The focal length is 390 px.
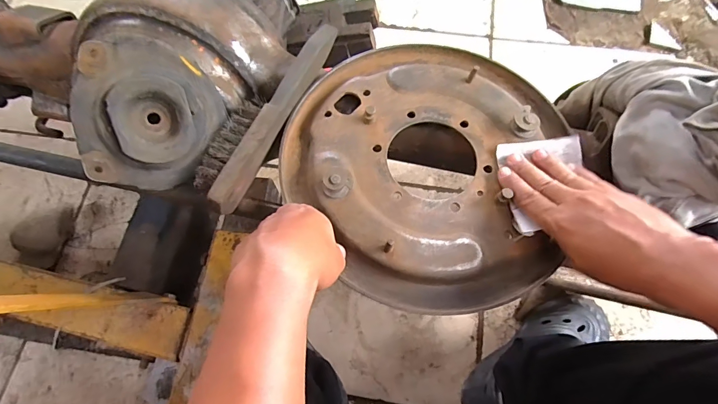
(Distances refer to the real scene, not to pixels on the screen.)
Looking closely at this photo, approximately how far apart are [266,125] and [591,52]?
2.700 ft

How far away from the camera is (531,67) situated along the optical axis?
0.876 m

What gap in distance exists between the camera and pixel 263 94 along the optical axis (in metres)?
0.432

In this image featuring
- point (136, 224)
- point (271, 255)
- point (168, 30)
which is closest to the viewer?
point (271, 255)

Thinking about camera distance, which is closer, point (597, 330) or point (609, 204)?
point (609, 204)

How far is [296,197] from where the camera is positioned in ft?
1.271

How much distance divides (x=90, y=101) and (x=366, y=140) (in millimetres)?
258

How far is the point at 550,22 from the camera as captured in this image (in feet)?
3.047

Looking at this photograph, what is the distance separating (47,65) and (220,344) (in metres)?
0.483

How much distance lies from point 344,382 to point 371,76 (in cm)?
48.8

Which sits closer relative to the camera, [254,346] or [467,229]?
[254,346]

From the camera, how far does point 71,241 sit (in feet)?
2.408

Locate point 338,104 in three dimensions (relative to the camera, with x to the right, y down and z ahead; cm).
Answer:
(-2.4, -11.1, 44.7)

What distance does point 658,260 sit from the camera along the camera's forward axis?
0.919 ft

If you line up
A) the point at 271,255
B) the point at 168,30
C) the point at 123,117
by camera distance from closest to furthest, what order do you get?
1. the point at 271,255
2. the point at 123,117
3. the point at 168,30

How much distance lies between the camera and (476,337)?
0.676 meters

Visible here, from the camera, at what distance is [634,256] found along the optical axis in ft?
0.951

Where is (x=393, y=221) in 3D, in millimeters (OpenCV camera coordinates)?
(33, 19, 369)

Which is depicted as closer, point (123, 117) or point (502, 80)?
point (123, 117)

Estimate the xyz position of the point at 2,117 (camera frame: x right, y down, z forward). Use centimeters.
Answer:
(-78.6, -18.4, 83.7)

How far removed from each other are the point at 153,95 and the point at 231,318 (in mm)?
252

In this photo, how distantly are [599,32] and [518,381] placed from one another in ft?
2.651

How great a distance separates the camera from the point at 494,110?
0.425 m
